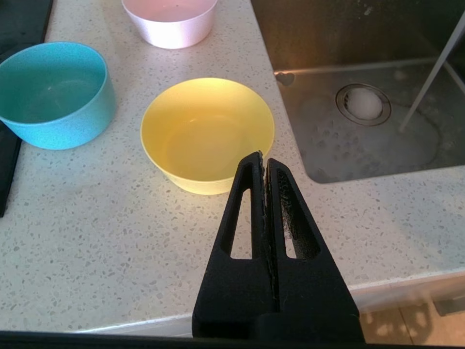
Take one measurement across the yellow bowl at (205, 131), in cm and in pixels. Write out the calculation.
Real span ≈ 12.0 cm
Opposite edges: (163, 172), (251, 89)
Span in pixels = √((251 − 163)² + (172 − 89)²) = 121 px
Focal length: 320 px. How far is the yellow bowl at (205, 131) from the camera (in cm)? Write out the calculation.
Distance = focal length × real span / span in pixels = 320 × 12.0 / 121 = 31.7 cm
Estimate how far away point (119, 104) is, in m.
0.356
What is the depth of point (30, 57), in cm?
33.2
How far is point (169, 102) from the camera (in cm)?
31.8
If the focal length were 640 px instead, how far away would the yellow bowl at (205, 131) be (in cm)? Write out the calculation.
Distance = focal length × real span / span in pixels = 640 × 12.0 / 121 = 63.5 cm
